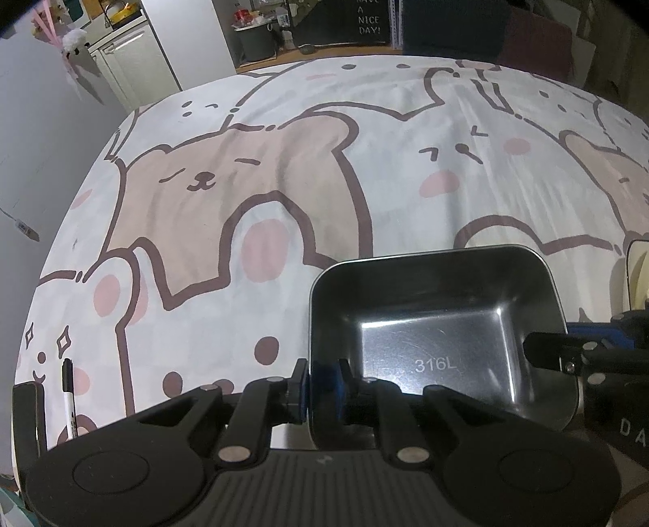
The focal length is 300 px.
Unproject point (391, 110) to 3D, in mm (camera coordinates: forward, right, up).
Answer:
(315, 82, 227)

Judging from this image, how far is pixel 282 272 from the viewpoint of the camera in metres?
0.237

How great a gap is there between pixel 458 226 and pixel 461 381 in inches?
5.27

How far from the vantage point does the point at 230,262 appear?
0.248m

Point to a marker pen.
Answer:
[67,399]

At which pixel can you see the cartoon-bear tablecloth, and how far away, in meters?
(243, 182), 0.287 meters

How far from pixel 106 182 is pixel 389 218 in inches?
16.05

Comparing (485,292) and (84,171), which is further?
(84,171)

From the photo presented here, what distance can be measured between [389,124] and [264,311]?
0.828 ft

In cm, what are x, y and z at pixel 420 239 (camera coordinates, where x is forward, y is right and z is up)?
(23.5, 7.8, 4.6)

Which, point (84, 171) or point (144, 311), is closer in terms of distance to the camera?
point (144, 311)

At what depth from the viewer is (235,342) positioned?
218 mm

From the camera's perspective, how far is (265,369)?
8.15 inches

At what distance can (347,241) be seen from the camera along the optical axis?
0.792ft

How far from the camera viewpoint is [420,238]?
0.770 feet

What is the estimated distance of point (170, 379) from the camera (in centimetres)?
21.2

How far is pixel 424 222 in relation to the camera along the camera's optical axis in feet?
0.789

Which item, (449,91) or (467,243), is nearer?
(467,243)

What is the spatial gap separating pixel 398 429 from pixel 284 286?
174 mm

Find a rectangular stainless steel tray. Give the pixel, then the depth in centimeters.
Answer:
(438,324), 18.5 centimeters
